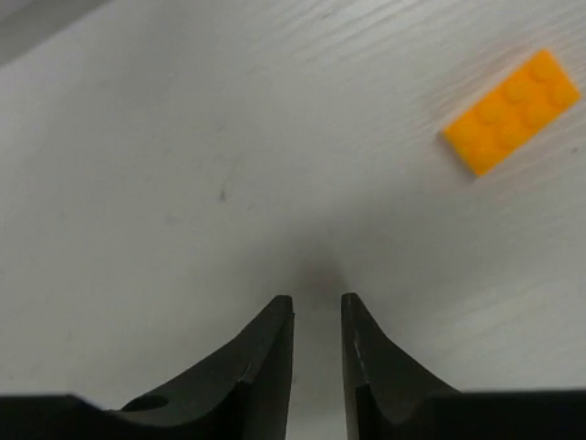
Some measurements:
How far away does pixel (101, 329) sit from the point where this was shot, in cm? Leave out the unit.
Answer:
17
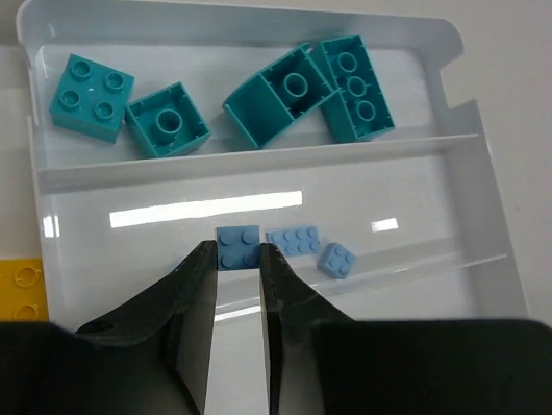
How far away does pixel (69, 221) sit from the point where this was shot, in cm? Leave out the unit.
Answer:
20
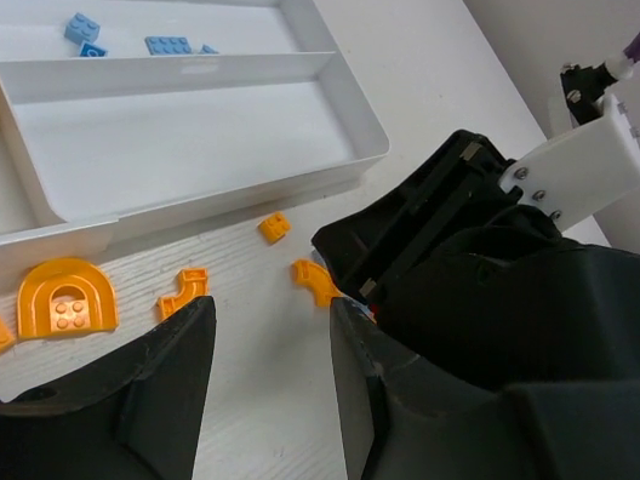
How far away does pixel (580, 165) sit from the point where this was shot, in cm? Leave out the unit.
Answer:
22
